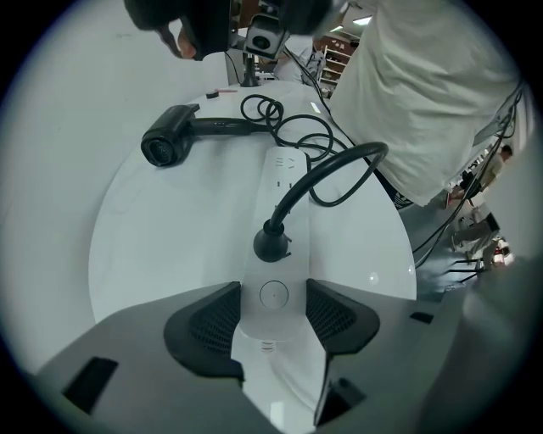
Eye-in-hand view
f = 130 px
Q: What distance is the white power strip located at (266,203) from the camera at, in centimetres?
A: 11.7 centimetres.
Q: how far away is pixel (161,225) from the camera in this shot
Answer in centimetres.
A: 13.3 centimetres.
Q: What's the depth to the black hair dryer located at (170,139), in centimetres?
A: 13.0 centimetres.
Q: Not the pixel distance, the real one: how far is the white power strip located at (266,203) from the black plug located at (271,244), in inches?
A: 1.5 inches.
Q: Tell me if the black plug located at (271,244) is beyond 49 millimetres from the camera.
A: Yes.
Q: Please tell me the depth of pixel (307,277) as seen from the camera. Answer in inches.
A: 3.8 inches.
